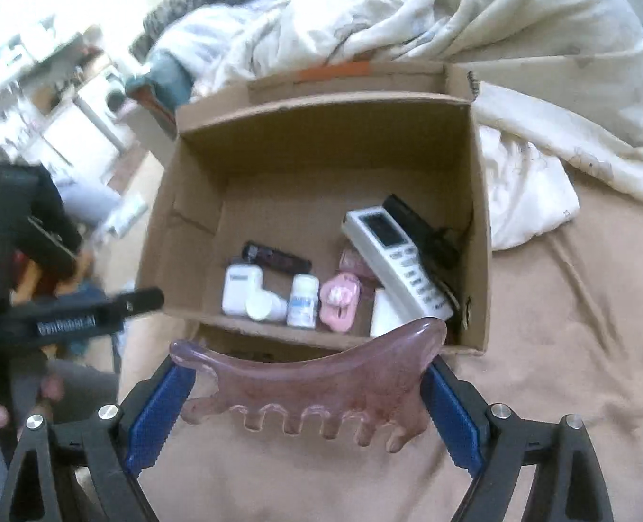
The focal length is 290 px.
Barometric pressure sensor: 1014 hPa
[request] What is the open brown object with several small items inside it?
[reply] A cardboard box
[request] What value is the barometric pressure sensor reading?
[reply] The barometric pressure sensor reads 1014 hPa.
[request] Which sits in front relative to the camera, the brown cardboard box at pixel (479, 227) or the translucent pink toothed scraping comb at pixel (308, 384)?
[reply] The translucent pink toothed scraping comb.
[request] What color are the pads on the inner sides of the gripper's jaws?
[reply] The gripper's pads are blue.
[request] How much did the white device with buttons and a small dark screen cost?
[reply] I can't tell its price from the photo.
